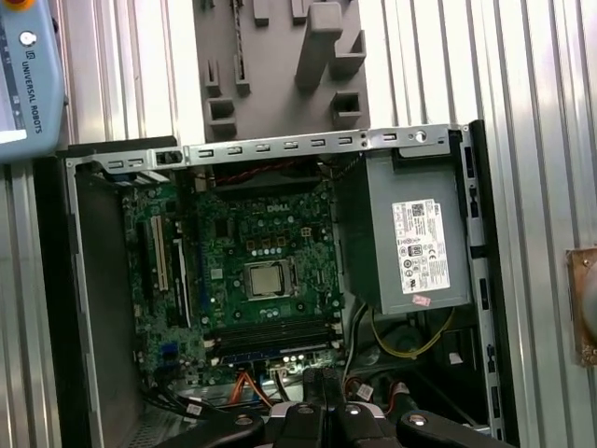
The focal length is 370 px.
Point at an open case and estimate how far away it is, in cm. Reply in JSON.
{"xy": [281, 147], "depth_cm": 29.1}
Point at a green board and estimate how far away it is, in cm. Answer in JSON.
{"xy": [234, 224], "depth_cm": 44.3}
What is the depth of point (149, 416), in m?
0.41
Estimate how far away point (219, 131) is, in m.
0.43
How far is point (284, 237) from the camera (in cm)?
44.8
